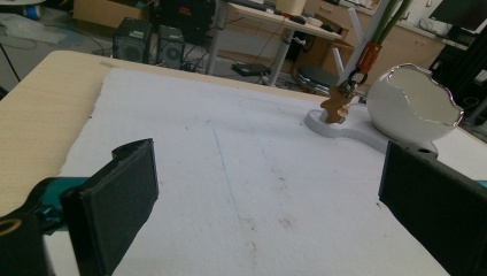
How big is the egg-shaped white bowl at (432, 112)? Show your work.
Physical size ≈ 12.4 cm
Edges: (380, 76), (440, 136)
Apparent size = √((440 - 380)² + (136 - 76)²) = 85 px
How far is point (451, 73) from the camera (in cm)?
122.8
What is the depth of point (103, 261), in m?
0.062
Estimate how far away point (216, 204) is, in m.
0.208
